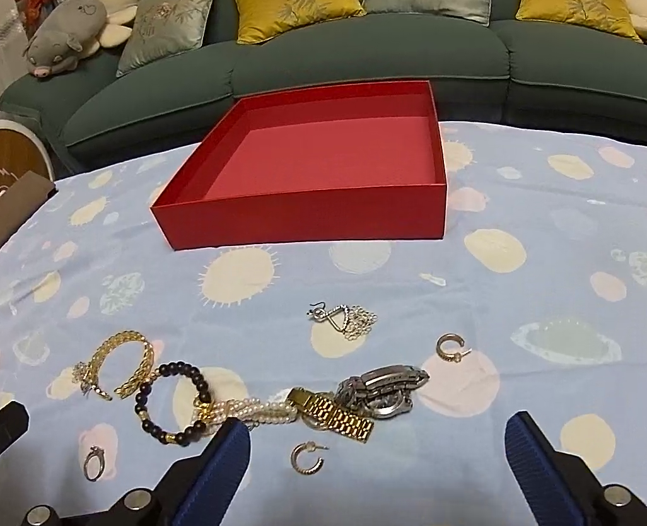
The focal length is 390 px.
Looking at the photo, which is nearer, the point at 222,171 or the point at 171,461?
the point at 171,461

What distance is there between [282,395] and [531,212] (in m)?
0.24

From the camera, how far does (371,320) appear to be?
0.793 feet

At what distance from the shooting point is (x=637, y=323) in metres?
0.20

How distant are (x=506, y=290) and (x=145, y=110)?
1.12 meters

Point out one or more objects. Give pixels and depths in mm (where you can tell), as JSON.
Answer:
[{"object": "silver watch", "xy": [383, 389], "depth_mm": 197}, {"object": "silver pendant", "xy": [345, 316], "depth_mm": 246}, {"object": "gold watch band", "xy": [339, 414]}, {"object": "empty red box", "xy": [311, 212], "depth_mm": 288}, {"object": "green sofa", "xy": [437, 61], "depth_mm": 805}]

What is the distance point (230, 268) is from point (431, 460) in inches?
8.17

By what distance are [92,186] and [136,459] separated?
0.46m

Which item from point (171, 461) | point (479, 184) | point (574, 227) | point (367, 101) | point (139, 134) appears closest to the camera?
point (171, 461)

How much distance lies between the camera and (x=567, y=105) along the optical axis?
75.9 centimetres

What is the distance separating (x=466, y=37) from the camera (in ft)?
2.70

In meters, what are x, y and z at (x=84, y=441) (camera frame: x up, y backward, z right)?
(-0.116, -0.213, -0.173)

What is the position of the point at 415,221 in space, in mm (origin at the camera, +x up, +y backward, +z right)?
(31, -276, 66)

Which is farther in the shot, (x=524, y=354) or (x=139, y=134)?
(x=139, y=134)

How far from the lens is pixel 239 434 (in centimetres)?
10.0

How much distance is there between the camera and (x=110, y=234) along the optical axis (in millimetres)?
393

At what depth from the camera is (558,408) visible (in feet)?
0.57

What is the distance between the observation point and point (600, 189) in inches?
11.82
